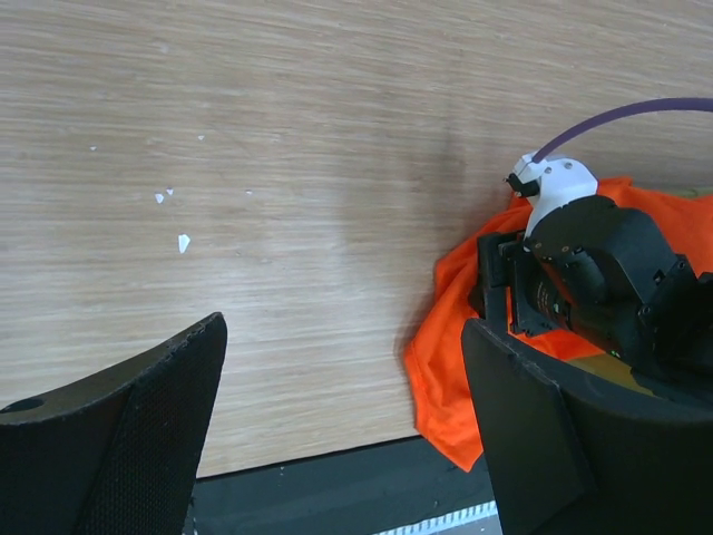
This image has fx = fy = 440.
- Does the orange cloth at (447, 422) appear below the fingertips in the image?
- Yes.
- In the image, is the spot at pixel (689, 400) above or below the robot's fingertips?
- Below.
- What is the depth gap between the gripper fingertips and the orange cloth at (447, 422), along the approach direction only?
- 0.095 m.
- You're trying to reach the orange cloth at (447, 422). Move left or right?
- Right.
